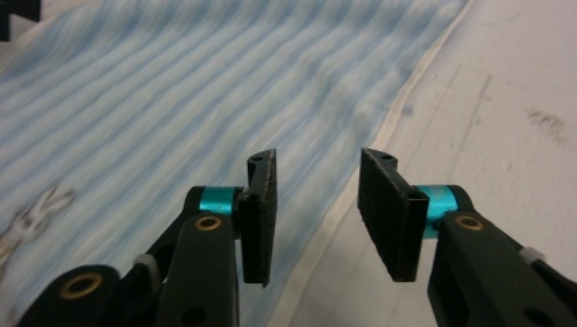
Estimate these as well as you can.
depth from camera for the white hem at <325, 229>
Round it.
Answer:
Approx. 13 centimeters.
From the camera, how far is point <485, 142>? Round it.
Answer:
Approx. 16 centimeters.
Need depth of point <374, 44> from the camera. Round it.
Answer:
Approx. 22 centimeters.
What's the distance to point <128, 68> from the camera position? Round it.
Answer:
Approx. 21 centimeters.
